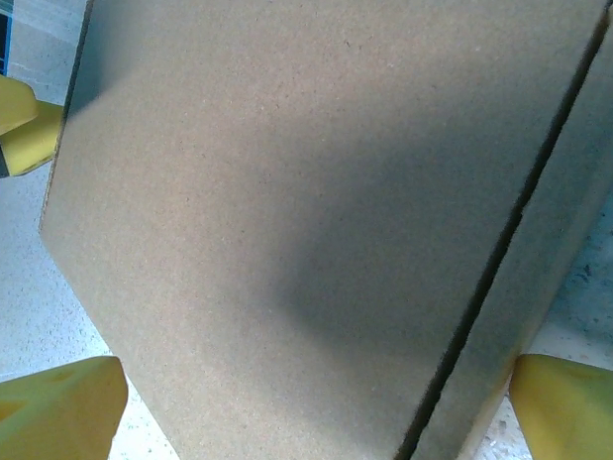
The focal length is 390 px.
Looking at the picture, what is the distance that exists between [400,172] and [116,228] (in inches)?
5.69

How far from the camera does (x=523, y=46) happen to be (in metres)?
0.079

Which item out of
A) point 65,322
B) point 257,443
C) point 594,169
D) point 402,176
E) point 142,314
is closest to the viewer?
point 594,169

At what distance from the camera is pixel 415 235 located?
90 mm

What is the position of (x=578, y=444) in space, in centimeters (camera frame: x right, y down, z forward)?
(5.0, 4.0, 7.0)

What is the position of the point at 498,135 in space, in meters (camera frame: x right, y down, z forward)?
(0.040, -0.020, 0.081)

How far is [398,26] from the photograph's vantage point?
0.318 ft

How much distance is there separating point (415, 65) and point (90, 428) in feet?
0.358

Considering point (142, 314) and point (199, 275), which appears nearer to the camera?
point (199, 275)

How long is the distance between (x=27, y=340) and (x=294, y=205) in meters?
0.468

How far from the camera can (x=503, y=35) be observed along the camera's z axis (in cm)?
8.2

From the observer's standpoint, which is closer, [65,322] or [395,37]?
[395,37]

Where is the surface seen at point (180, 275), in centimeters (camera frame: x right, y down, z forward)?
(-4.7, 1.7, 14.5)

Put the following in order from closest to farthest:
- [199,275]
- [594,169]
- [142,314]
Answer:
1. [594,169]
2. [199,275]
3. [142,314]

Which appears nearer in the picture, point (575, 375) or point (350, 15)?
point (575, 375)

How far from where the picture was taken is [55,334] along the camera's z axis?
0.375 meters

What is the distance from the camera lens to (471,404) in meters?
0.082

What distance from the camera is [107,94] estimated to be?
20.5cm

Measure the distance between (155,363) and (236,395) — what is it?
4.8 centimetres

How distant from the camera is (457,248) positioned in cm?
8.4

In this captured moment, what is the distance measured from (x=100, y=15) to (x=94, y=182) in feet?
0.318

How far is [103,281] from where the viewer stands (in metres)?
0.188

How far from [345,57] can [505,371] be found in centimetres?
8.7
